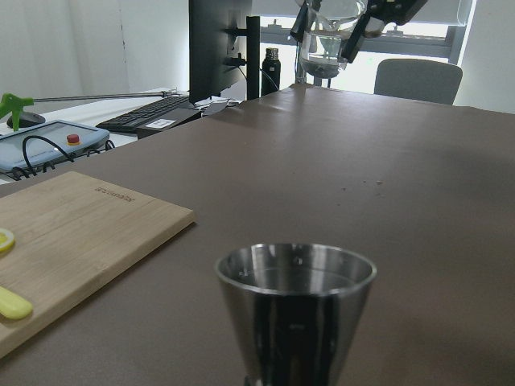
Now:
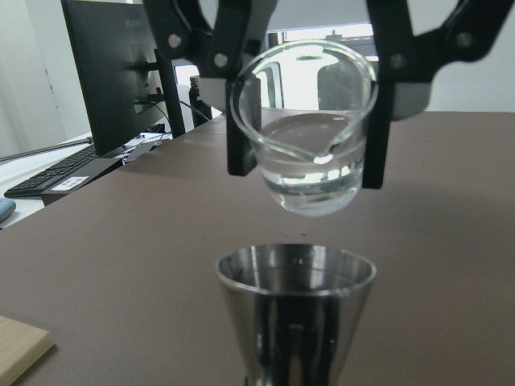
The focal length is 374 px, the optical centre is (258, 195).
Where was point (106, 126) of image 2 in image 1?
[201, 78]
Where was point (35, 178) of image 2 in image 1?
[121, 117]
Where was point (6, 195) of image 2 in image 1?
[97, 127]
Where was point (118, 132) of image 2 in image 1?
[207, 85]
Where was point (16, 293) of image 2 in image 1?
[151, 188]
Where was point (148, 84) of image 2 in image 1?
[234, 48]
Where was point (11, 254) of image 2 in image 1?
[136, 163]
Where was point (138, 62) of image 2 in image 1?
[230, 26]
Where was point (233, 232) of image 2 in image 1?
[318, 174]
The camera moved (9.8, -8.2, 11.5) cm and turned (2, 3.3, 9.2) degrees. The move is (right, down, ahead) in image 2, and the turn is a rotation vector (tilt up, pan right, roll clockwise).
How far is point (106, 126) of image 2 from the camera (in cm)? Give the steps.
Match in image 1: (201, 78)
Lens distortion: small
With the camera's turn undone = (201, 78) rotated by (-2, -3.3, -9.2) degrees = (162, 103)
Parallax in x = 162 - 106 = 56 px
Pixels from centre = 162 - 258 = -96 px
Depth = (focal length * move right - pixels from centre * move ahead) / parallax = (374 * 9.8 - (-96) * 11.5) / 56 = (3665.2 - (-1104)) / 56 = 4769.2 / 56 = 85.2 cm
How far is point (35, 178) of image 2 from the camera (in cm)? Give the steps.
Match in image 1: (121, 117)
Lens distortion: small
With the camera's turn undone = (121, 117) rotated by (-2, -3.3, -9.2) degrees = (87, 154)
Parallax in x = 87 - 35 = 52 px
Pixels from centre = 87 - 258 = -171 px
Depth = (focal length * move right - pixels from centre * move ahead) / parallax = (374 * 9.8 - (-171) * 11.5) / 52 = (3665.2 - (-1966.5)) / 52 = 5631.7 / 52 = 108.3 cm
